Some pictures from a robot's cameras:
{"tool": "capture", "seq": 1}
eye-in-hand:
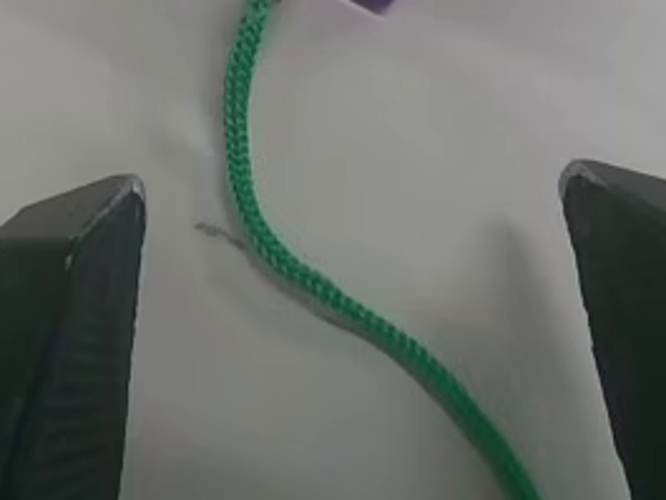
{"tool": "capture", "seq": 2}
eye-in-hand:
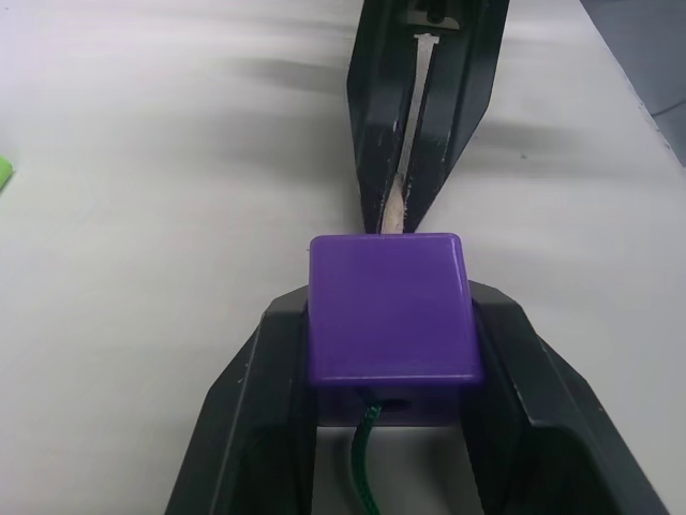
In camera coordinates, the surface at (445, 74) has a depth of 10.5 centimetres.
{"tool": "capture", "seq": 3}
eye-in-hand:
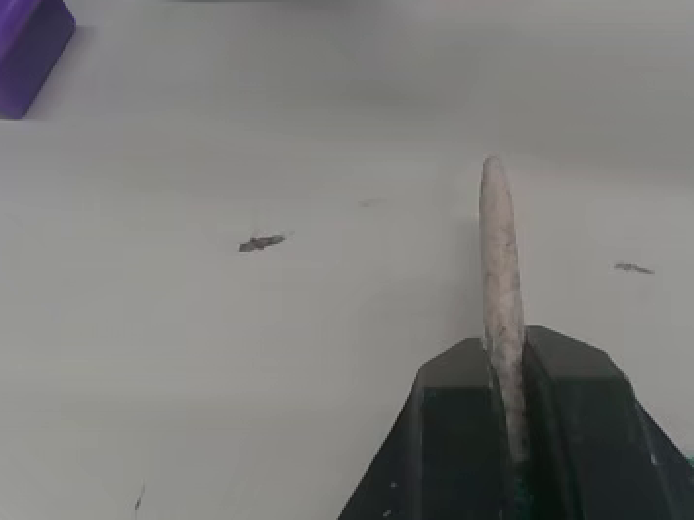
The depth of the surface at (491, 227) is 11.5 centimetres.
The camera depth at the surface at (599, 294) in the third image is 11.2 centimetres.
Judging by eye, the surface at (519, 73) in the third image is 14.4 centimetres from the camera.
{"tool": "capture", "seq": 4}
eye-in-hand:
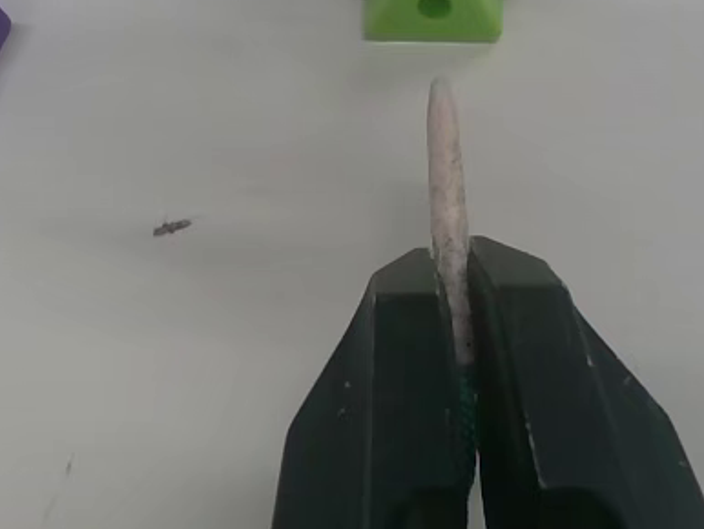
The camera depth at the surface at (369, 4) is 15.9 centimetres.
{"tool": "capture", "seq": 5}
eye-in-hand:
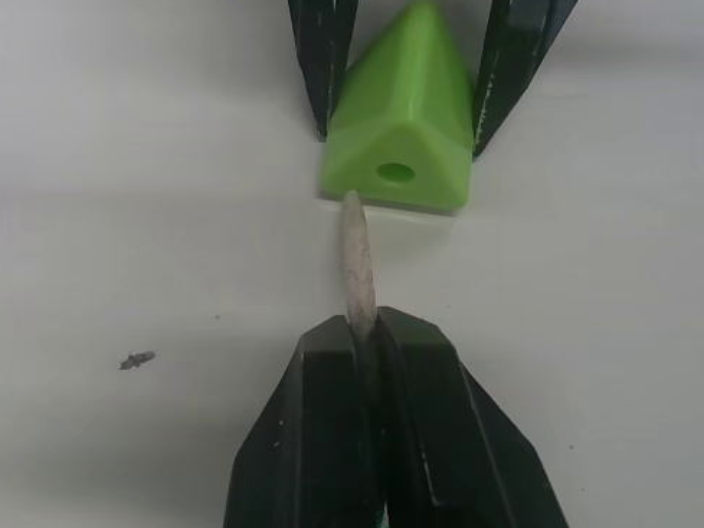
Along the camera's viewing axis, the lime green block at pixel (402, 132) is 10.4 centimetres out.
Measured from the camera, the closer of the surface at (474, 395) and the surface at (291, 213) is the surface at (474, 395).
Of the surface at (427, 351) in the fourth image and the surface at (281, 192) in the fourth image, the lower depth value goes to the surface at (427, 351) in the fourth image.
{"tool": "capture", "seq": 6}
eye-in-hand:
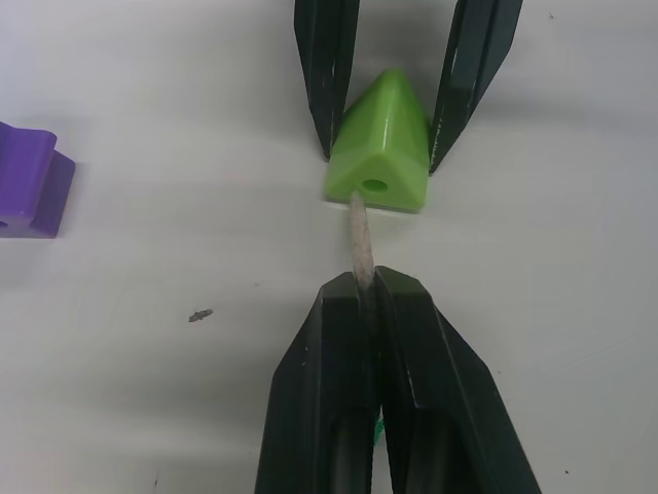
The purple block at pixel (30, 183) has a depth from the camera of 11.6 centimetres.
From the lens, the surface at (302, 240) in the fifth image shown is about 11.9 centimetres away.
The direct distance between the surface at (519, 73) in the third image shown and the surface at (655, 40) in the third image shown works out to 2.9 centimetres.
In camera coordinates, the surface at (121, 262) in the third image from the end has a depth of 13.6 centimetres.
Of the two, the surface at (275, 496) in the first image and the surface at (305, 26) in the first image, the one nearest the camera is the surface at (275, 496) in the first image.
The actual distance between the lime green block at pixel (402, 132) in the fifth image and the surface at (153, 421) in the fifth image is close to 7.2 centimetres.
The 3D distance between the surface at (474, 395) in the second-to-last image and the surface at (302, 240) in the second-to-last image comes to 5.8 centimetres.
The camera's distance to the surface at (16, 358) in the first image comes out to 6.5 centimetres.
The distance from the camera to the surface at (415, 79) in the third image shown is 14.6 centimetres.
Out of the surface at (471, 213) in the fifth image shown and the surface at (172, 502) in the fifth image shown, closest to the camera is the surface at (172, 502) in the fifth image shown.
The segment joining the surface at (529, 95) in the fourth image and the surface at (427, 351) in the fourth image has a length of 9.2 centimetres.
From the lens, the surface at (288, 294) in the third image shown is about 12.0 centimetres away.
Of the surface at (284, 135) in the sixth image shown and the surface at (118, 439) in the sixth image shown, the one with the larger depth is the surface at (284, 135) in the sixth image shown.
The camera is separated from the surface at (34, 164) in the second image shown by 13.0 centimetres.
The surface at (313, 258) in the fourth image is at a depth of 13.2 centimetres.
